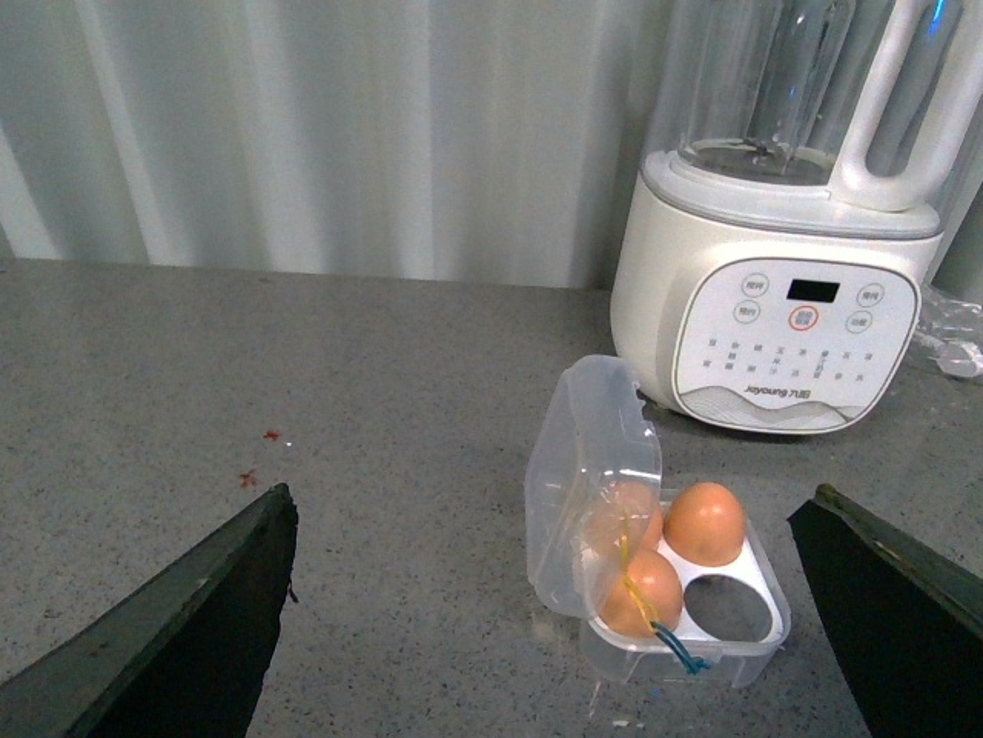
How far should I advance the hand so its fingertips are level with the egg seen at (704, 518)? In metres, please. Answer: 0.164 meters
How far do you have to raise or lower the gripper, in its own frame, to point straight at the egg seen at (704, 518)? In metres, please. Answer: 0.155 meters down
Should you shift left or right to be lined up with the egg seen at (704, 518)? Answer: right
